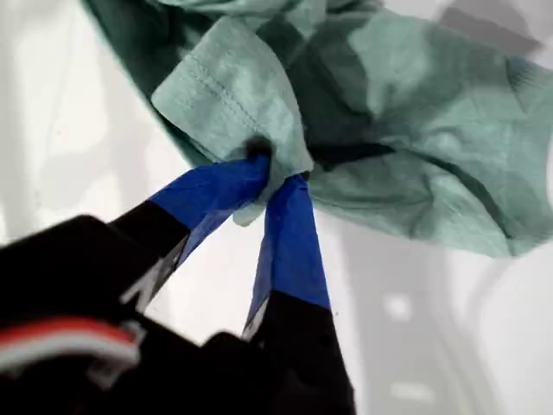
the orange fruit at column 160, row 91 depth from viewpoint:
not in frame
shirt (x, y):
column 415, row 147
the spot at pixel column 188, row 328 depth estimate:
0.360 m
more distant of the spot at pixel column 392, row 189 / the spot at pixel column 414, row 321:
the spot at pixel column 414, row 321
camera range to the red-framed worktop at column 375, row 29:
no red-framed worktop in this image
